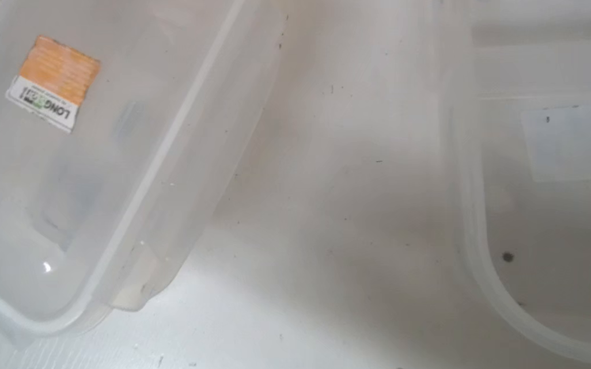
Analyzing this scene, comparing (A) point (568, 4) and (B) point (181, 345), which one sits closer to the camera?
(B) point (181, 345)

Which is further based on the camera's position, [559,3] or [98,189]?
[559,3]

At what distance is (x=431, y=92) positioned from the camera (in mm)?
229

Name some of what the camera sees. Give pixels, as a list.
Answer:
- deep clear lunch box [78, 105]

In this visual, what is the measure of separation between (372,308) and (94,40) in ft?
0.582

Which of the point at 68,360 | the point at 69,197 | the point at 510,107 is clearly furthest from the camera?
the point at 510,107

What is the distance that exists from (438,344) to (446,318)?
0.040 feet

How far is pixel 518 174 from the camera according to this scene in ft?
0.715

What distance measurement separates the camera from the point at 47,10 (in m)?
0.161

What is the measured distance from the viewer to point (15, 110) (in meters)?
0.151

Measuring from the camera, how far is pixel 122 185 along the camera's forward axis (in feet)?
0.466

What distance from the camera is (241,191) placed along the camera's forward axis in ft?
0.715

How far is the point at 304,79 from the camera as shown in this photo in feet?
0.761

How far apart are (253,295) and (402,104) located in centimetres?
12.8

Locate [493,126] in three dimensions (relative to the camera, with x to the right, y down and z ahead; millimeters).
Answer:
(101, -29, 224)

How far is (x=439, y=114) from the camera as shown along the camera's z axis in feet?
0.741

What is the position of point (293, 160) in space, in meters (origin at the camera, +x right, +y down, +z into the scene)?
(-0.003, -0.013, 0.222)

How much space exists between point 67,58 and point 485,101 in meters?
0.211
